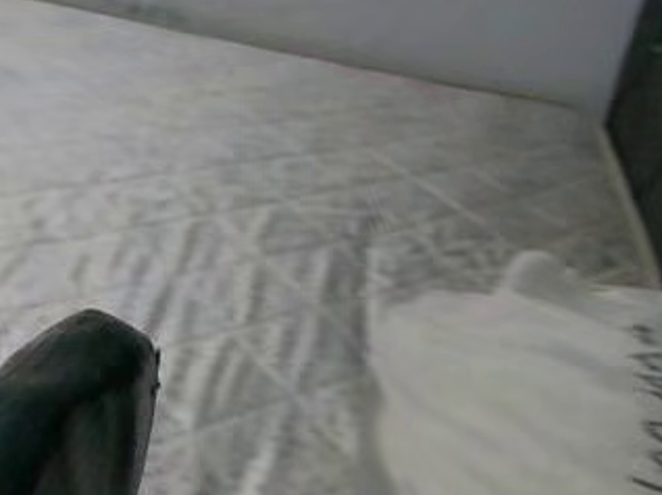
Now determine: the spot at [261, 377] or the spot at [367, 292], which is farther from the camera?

The spot at [367, 292].

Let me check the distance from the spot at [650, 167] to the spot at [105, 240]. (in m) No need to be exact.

0.65 meters.

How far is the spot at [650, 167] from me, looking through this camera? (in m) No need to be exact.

1.04 meters.

